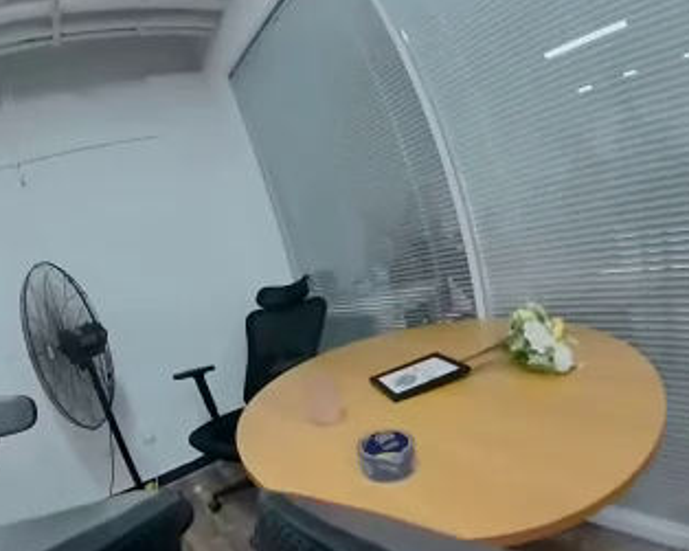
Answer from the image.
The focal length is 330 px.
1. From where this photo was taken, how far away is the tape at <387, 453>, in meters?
0.50 meters
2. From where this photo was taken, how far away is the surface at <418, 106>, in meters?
1.24 meters
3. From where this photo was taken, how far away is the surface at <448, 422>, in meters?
0.61 meters
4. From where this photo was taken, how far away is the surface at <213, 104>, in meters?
2.04 meters
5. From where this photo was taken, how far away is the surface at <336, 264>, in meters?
1.75 meters
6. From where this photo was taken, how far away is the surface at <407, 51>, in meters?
1.18 meters
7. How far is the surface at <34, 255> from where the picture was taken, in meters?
1.22 meters
